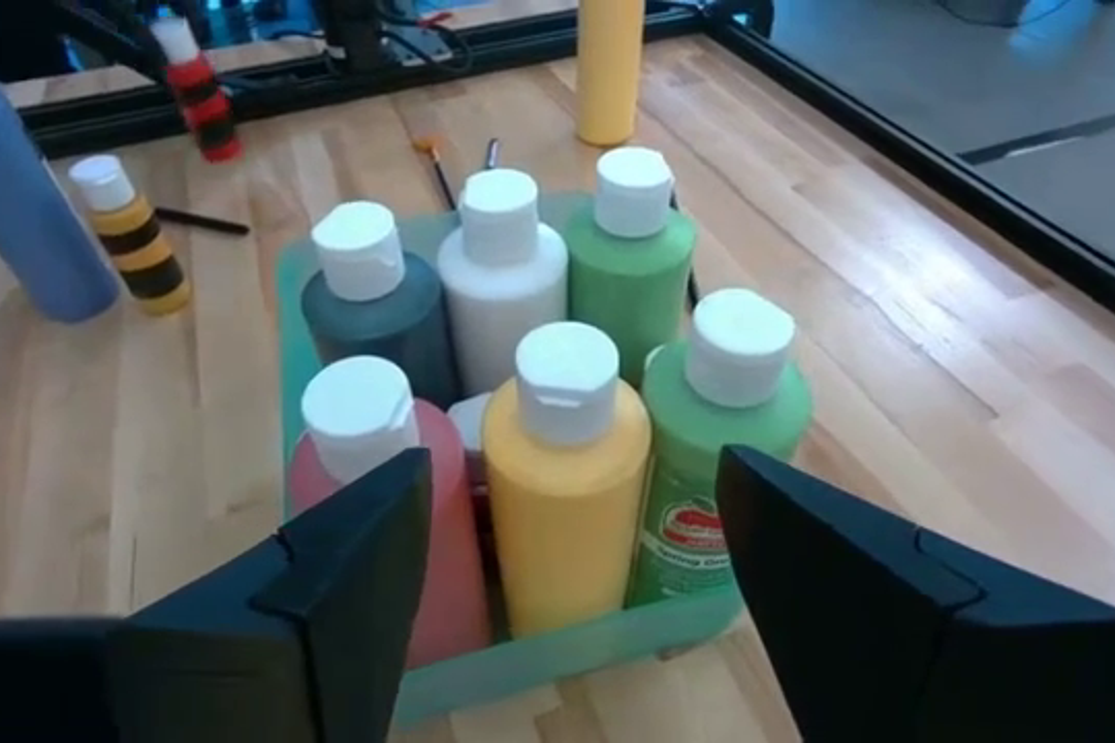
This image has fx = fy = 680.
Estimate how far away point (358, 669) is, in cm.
7.1
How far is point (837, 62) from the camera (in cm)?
257.7
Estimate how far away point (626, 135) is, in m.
0.564
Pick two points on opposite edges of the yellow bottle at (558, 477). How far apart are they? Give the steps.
Real span: about 4.5 cm
Edge pixels: (488, 485), (646, 467)
Apparent span = sqrt((646 - 488)^2 + (485 - 467)^2) = 159 px
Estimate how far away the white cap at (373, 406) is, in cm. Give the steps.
Real span: about 2.6 cm
Edge pixels: (312, 437), (410, 388)
Apparent span = sqrt((410 - 312)^2 + (437 - 388)^2) = 110 px
Depth = focal length * real span / apparent span = 680 * 2.6 / 110 = 16.1 cm
